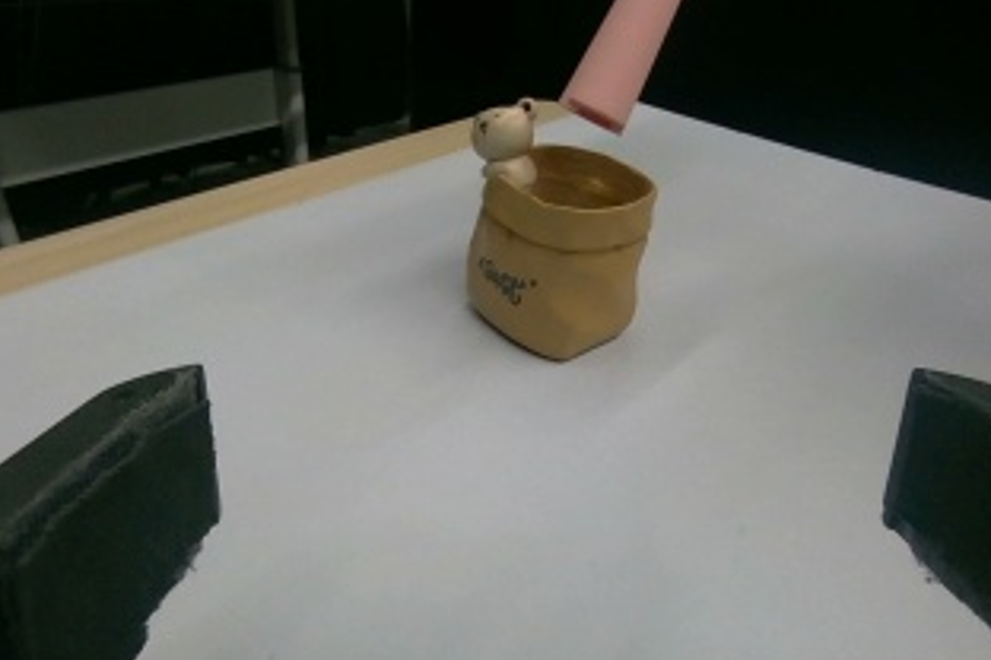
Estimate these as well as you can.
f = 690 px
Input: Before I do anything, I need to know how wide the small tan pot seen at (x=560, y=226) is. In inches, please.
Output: 3.0 inches
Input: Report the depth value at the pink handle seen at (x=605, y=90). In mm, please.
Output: 279 millimeters
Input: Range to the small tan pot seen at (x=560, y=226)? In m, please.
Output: 0.284 meters
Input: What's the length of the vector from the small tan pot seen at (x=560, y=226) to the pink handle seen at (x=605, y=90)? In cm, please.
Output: 5.8 centimeters
